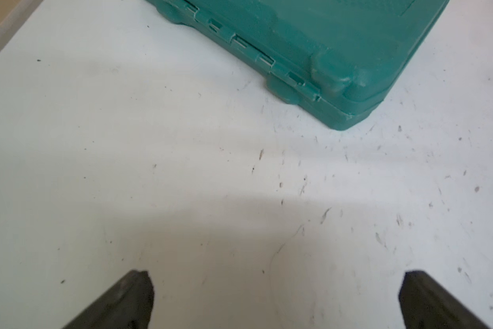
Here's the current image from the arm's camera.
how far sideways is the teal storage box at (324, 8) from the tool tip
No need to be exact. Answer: right 31 millimetres
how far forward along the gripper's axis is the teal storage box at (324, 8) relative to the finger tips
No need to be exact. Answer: 130 millimetres
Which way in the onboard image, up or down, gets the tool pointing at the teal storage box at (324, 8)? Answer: up
